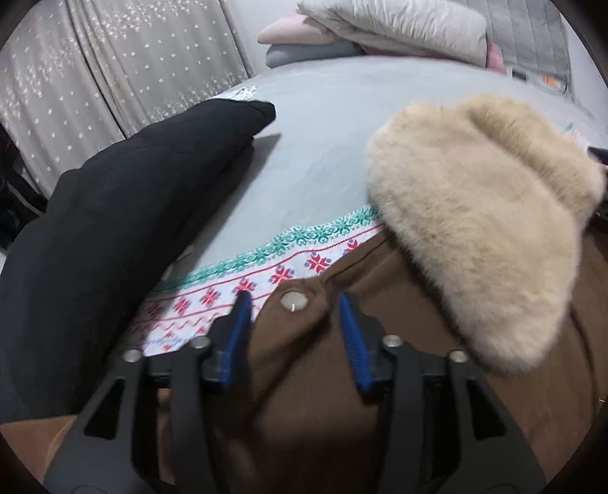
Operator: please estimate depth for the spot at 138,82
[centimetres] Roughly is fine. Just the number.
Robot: 103
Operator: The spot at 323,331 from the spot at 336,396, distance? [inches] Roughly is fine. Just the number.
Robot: 1
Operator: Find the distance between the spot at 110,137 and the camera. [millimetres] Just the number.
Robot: 1047
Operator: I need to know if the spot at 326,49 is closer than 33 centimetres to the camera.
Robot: no
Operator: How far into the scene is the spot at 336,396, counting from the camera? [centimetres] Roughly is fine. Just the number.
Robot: 8
